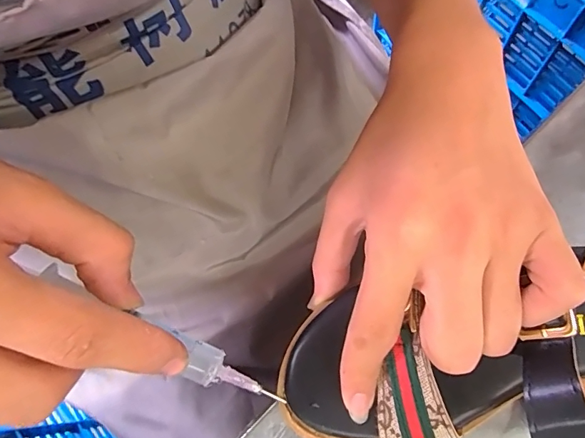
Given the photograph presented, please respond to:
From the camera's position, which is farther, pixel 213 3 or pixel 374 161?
pixel 213 3

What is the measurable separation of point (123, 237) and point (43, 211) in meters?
0.028

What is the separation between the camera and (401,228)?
154mm

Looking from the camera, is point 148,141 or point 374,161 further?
point 148,141

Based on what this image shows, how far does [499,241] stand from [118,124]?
0.232 meters

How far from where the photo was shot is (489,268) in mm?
157

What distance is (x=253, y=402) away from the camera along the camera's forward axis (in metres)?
0.353

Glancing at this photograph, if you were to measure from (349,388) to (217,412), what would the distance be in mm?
190

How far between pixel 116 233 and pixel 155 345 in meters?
0.047

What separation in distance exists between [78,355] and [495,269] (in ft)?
0.489

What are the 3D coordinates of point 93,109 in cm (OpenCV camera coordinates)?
(-11.4, -6.4, 27.5)

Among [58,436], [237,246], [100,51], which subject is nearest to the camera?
[100,51]

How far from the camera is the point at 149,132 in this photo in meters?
0.296

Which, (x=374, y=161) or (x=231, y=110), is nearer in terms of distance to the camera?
(x=374, y=161)

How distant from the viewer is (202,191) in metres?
0.319

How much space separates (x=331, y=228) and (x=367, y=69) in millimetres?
263

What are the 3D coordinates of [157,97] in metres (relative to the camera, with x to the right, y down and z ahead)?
(-0.081, -0.075, 0.285)

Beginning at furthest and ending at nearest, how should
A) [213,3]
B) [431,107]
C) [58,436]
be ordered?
[58,436], [213,3], [431,107]

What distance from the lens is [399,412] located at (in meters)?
0.183

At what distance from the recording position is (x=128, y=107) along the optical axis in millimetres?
280

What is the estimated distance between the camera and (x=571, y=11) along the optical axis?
458 mm

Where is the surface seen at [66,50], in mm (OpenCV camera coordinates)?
(-125, -95, 270)

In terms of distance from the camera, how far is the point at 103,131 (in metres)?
0.279
